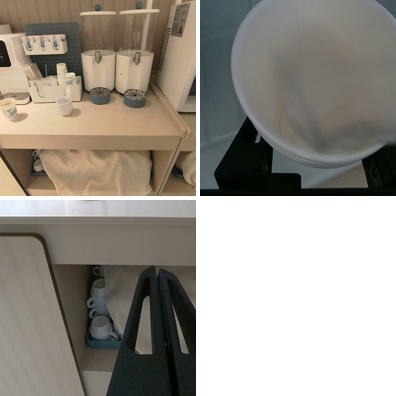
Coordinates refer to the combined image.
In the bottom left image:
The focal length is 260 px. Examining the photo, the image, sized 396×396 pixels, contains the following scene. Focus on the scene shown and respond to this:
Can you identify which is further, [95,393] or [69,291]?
[95,393]

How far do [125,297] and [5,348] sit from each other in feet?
1.16

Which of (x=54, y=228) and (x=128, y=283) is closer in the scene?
(x=54, y=228)

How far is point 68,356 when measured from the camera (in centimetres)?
72.3

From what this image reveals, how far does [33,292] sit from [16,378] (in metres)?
0.38

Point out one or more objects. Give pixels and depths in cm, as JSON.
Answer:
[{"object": "bench", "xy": [135, 201], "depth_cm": 48.8}]

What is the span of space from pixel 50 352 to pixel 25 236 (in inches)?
13.77

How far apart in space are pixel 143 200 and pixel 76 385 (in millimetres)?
584

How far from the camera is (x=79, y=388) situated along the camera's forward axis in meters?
0.83

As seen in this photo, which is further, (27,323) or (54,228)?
(27,323)

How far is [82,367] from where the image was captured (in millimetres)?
802

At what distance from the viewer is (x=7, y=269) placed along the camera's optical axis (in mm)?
548

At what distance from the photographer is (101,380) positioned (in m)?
0.81

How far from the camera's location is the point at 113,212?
1.494 feet

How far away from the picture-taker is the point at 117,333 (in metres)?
0.82

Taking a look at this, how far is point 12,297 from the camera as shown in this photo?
601mm

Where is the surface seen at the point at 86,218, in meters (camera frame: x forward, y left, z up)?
(0.455, 0.018, 0.140)

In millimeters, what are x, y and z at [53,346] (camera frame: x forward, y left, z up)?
(702, 112, -125)
